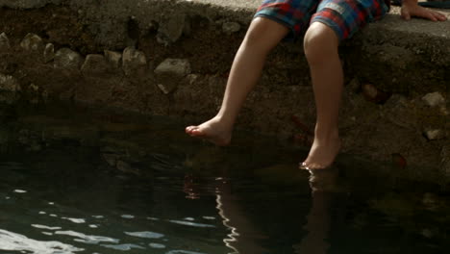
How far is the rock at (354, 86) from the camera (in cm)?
359.4
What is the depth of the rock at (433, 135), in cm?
343.2
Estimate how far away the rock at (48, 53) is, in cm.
426.6
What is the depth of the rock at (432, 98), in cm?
341.2
